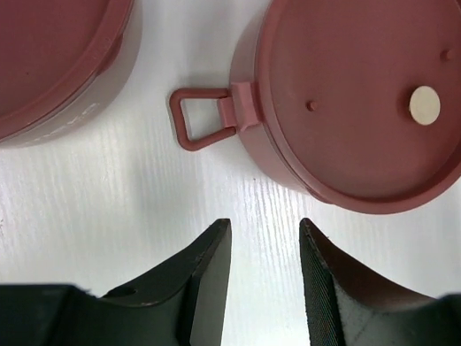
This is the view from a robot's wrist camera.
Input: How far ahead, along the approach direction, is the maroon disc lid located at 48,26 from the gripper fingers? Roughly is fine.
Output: Something like 0.03 meters.
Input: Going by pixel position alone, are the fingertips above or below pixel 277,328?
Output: In the image, the fingertips are above pixel 277,328.
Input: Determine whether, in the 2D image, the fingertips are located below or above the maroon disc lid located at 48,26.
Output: The fingertips appear below the maroon disc lid located at 48,26 in the 2D image.
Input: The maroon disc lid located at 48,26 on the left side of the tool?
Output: Yes.
